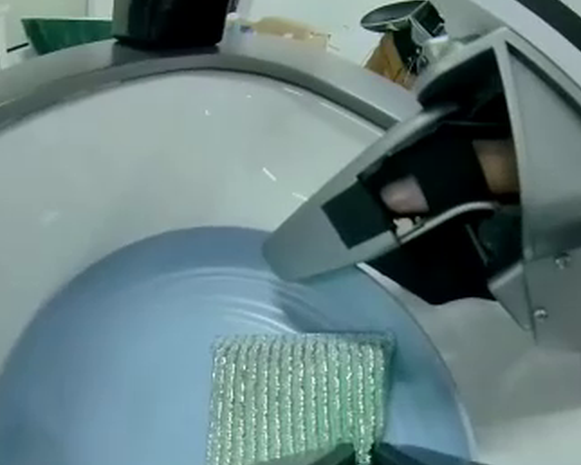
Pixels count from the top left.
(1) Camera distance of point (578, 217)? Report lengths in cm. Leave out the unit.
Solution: 4.8
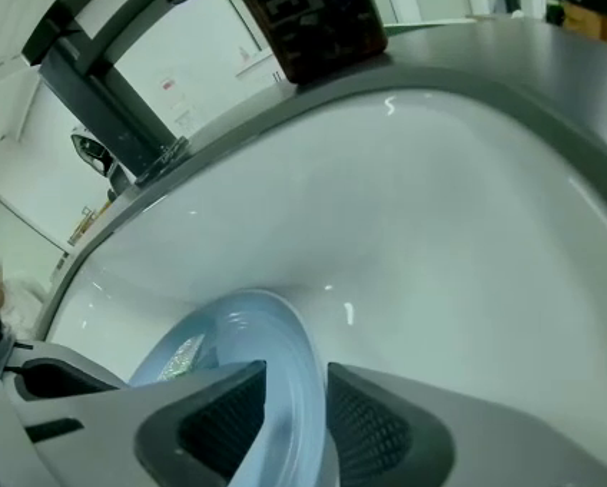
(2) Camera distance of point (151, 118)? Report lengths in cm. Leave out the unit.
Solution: 15.2
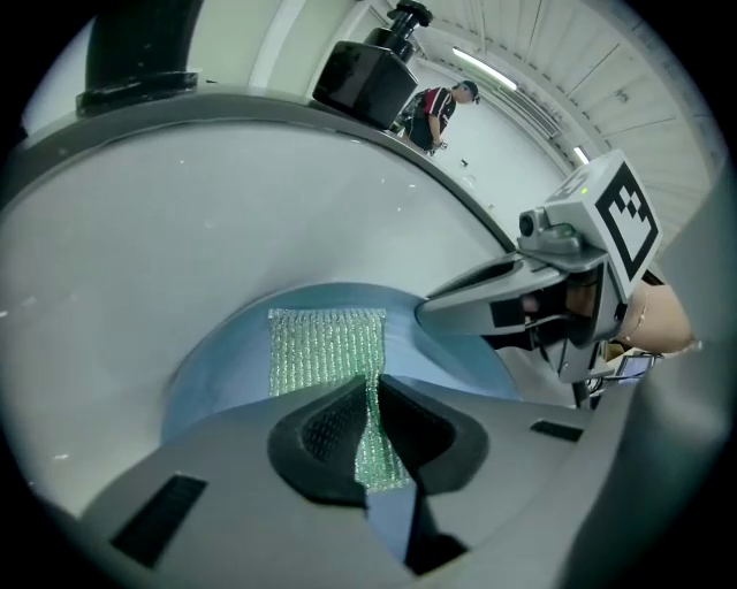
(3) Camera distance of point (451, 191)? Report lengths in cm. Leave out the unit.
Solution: 16.1
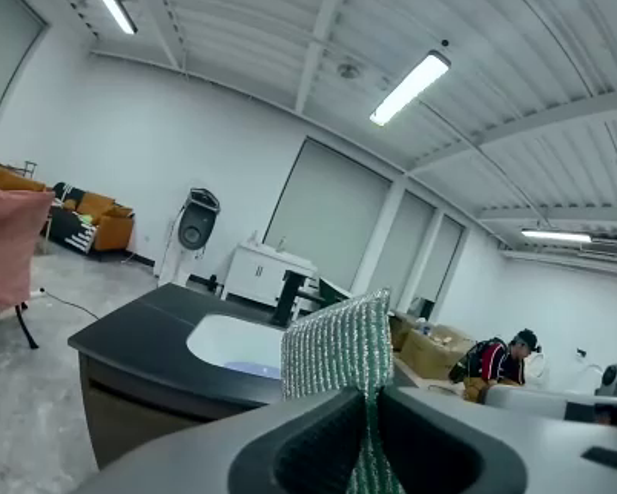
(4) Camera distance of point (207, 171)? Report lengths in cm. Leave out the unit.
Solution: 312.4
